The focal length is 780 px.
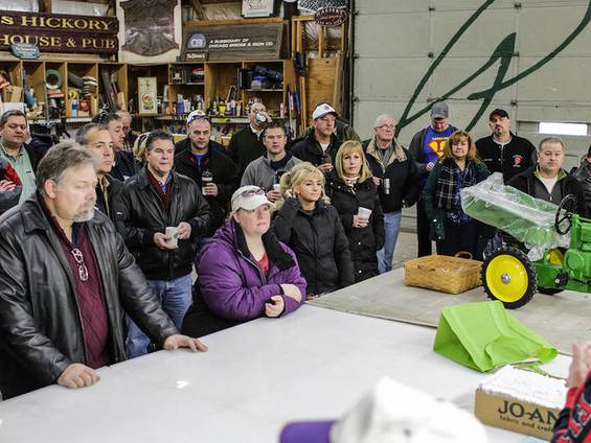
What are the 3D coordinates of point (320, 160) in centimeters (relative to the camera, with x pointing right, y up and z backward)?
(22, 54, -685)

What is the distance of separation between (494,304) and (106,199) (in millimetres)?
2530

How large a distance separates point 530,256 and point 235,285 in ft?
5.61

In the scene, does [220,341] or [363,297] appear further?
[363,297]

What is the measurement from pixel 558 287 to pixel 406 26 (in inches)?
242

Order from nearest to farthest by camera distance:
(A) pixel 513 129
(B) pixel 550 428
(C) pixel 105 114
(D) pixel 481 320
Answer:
(B) pixel 550 428, (D) pixel 481 320, (C) pixel 105 114, (A) pixel 513 129

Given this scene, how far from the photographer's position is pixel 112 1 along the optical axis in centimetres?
1179

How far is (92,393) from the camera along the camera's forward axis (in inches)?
105

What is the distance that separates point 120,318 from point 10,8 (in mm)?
8753

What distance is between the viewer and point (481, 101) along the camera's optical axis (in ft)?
30.3

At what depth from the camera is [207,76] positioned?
11.3 meters

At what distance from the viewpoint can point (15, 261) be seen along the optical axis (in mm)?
2883

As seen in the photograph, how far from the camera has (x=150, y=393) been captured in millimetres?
2668

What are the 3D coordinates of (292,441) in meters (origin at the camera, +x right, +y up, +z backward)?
(0.00, -0.26, -0.93)

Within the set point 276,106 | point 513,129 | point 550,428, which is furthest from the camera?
point 276,106

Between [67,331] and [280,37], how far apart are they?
8.27 metres

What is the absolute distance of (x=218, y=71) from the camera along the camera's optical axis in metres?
11.5

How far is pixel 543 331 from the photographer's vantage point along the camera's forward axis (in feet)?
11.6

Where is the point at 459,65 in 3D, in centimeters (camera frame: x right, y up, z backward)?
(196, 187, -935)

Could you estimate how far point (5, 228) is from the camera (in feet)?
9.49

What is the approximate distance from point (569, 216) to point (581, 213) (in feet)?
4.68

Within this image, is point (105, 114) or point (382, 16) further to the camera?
point (382, 16)
